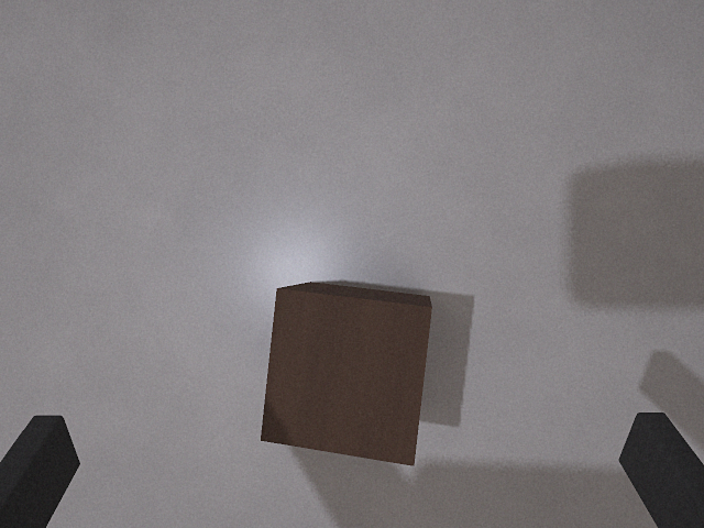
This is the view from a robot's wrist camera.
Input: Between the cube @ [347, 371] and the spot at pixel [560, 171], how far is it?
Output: 0.098 metres.
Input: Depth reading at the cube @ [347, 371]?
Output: 0.136 metres.
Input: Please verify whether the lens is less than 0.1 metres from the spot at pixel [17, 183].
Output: No.
